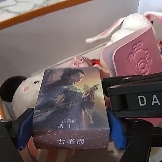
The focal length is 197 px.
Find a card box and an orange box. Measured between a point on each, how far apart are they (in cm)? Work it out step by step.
Card box: at (71, 100), depth ≈ 14.3 cm
Orange box: at (45, 8), depth ≈ 25.1 cm
Gap across the image ≈ 10.7 cm
Depth gap = 25.1 - 14.3 = 10.8 cm
Distance = √(gap across the image² + depth gap²) = √(10.7² + 10.8²) = 15.2 cm
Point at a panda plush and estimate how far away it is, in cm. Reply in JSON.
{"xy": [18, 87], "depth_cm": 22.1}
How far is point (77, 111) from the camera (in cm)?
13.3
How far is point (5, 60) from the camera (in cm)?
27.2
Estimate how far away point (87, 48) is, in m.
0.347
